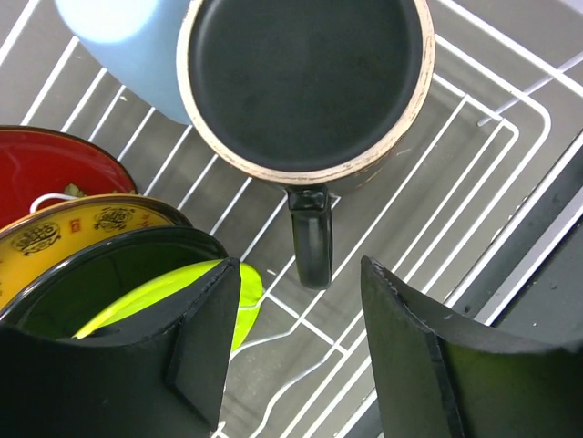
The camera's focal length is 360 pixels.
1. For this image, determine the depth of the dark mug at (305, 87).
roughly 14.2 cm
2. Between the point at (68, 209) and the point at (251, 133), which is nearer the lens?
the point at (251, 133)
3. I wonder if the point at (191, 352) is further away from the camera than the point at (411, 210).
no
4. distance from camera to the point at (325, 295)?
roughly 27.4 cm
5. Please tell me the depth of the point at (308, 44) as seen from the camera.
roughly 14.1 cm
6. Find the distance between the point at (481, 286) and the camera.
roughly 26.4 cm
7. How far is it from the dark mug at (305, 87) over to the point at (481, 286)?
roughly 20.9 cm
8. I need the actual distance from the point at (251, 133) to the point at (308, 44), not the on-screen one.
roughly 4.2 cm
